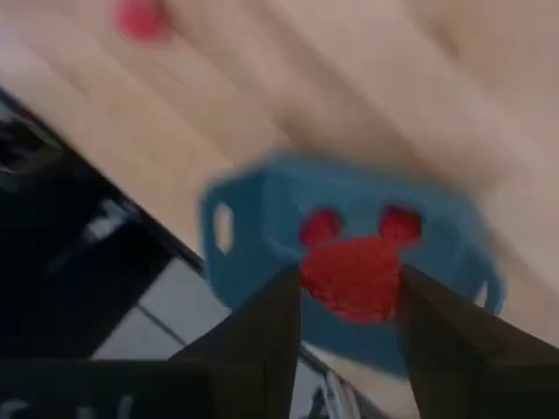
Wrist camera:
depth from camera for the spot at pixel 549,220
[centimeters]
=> 18.3 cm
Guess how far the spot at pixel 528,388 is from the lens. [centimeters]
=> 4.6 cm
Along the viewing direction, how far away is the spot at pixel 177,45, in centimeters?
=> 23.1 cm
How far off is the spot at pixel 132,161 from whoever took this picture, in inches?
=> 12.0 in
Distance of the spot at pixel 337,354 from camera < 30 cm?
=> Yes
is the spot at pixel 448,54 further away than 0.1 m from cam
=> Yes
